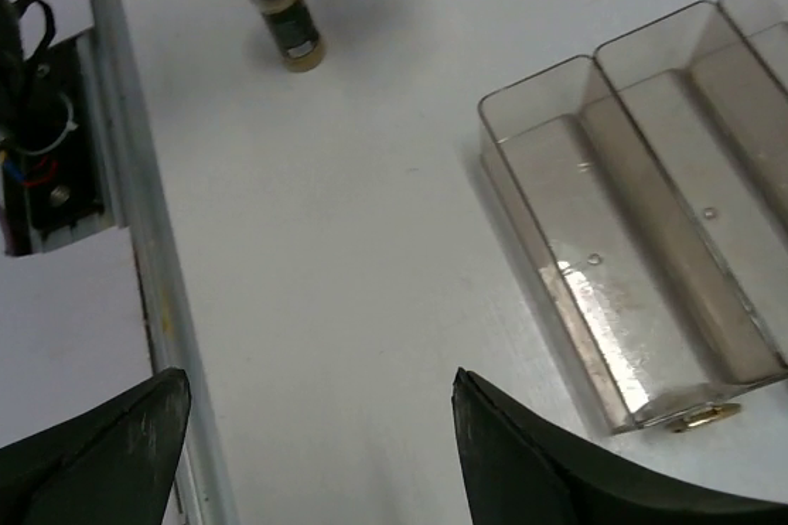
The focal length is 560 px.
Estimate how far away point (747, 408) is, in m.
0.330
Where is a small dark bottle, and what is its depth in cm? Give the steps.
Location: (292, 40)
Edge pixels: (267, 24), (304, 6)
Span in the image = sqrt((304 - 267)^2 + (24 - 6)^2) = 41 px
True span ≈ 3.2 cm
Depth = focal length * true span / span in the image = 560 * 3.2 / 41 = 43.7 cm
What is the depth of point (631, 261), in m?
0.369
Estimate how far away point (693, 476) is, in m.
0.327
